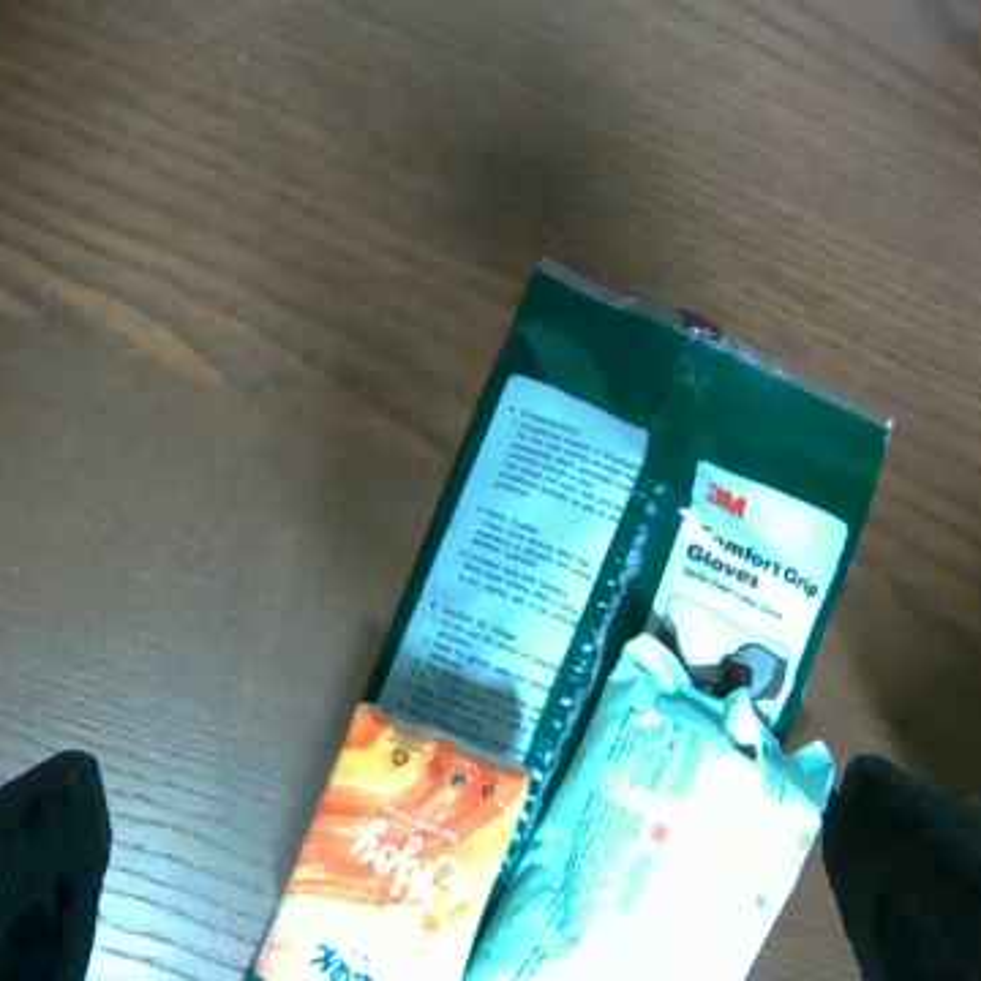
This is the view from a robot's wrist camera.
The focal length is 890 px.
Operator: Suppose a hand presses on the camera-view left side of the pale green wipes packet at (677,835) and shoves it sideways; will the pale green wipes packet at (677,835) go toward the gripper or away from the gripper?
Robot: away from the gripper
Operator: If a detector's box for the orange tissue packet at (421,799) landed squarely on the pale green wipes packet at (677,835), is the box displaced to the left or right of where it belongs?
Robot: right
